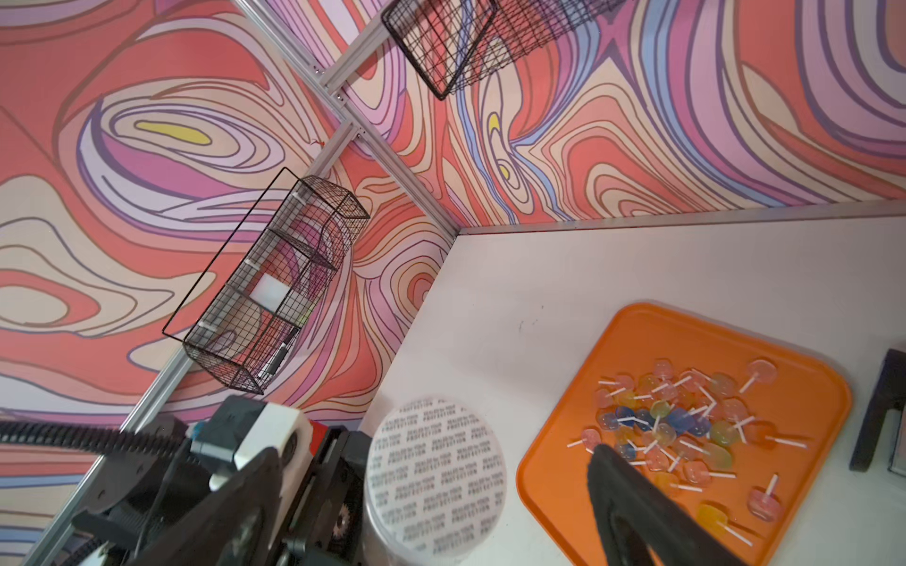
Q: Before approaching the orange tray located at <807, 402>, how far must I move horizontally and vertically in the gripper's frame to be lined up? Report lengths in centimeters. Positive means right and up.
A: (36.0, -14.8)
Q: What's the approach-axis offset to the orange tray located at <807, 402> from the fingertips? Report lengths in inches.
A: 6.7
